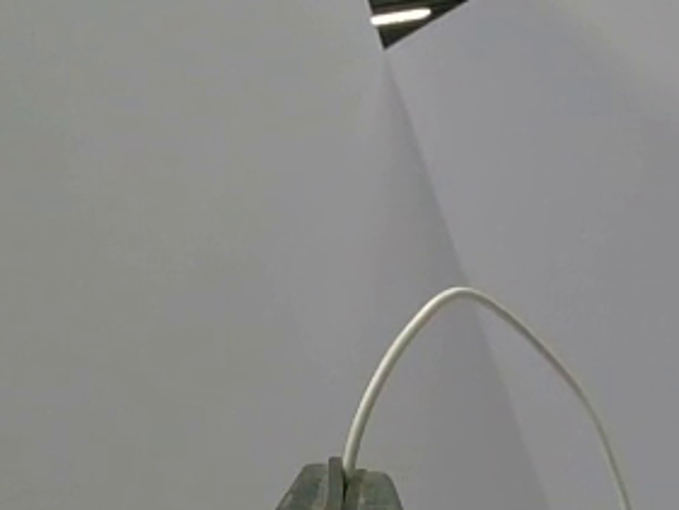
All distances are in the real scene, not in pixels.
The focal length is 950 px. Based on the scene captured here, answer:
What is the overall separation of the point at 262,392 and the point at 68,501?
0.637ft

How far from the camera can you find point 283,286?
0.840 meters

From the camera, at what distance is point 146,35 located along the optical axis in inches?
32.03

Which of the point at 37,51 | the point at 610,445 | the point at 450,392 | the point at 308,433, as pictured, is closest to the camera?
the point at 37,51

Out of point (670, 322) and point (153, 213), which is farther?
point (670, 322)

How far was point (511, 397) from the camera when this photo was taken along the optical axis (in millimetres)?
1015

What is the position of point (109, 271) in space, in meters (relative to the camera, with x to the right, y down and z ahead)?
(-0.172, 0.014, 0.724)

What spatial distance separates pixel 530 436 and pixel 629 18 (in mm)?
437

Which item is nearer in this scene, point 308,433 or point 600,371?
point 308,433

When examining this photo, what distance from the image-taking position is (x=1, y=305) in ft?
2.162

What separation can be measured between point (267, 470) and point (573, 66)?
453 millimetres

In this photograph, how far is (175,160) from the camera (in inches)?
31.35

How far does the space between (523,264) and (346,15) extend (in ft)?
1.018

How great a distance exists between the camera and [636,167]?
850 mm

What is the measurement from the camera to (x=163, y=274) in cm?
75.6

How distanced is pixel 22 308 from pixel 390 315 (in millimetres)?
371

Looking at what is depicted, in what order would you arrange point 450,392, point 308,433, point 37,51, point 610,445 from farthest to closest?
point 450,392, point 610,445, point 308,433, point 37,51

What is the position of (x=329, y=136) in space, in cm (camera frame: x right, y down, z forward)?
(-0.8, -11.1, 93.4)

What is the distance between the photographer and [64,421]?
663 mm

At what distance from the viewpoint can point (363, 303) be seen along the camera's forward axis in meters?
0.901

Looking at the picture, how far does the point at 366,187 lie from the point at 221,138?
0.173 metres

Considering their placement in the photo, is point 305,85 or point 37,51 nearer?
point 37,51

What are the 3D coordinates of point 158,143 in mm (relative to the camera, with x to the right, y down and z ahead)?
(-145, -87, 789)
